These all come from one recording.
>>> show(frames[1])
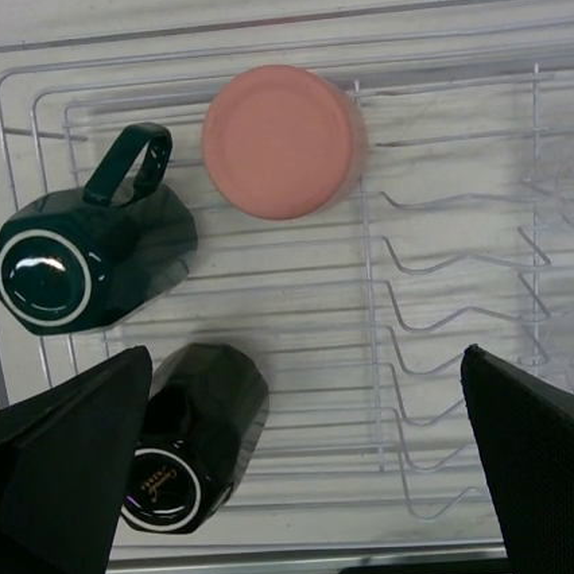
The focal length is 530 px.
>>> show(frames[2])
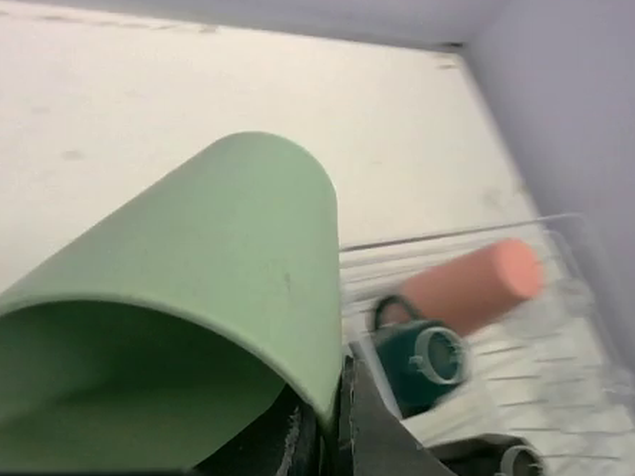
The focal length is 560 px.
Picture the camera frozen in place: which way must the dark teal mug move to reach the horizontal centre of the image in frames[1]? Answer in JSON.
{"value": "right"}
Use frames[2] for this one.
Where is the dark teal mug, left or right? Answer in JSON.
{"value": "right"}
